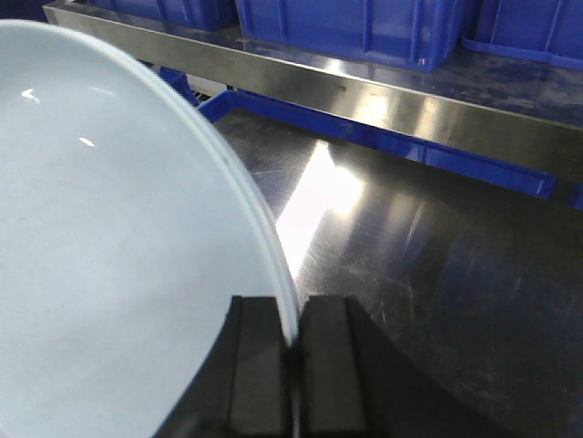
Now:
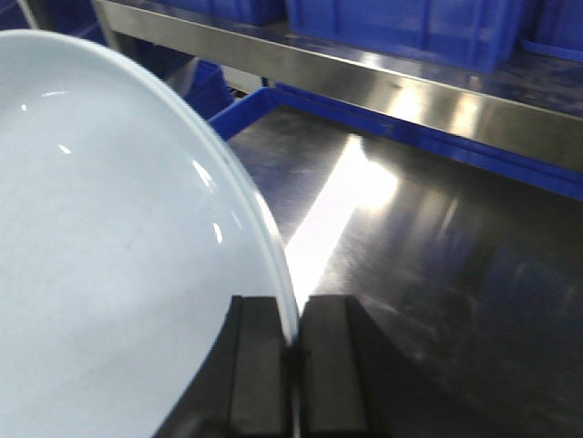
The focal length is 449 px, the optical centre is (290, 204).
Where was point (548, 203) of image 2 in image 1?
[501, 194]
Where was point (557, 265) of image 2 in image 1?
[510, 255]
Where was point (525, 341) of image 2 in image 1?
[480, 331]
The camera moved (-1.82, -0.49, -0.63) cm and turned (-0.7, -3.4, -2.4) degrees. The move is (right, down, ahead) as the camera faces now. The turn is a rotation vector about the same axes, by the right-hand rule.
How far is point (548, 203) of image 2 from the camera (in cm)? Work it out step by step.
In image 1: (501, 194)
Lens distortion: small
Without the rotation = (501, 194) rotated by (0.7, 3.4, 2.4) degrees = (535, 198)
Disparity in x = 535 - 548 = -13 px
Pixels from centre = 535 - 290 = 245 px
Depth = (focal length · move right - pixels from centre · move ahead) / disparity = (449 · (-1.82) - 245 · (-0.63)) / (-13) = (-817.18 - (-154.35)) / (-13) = -662.83 / (-13) = 51.0 cm
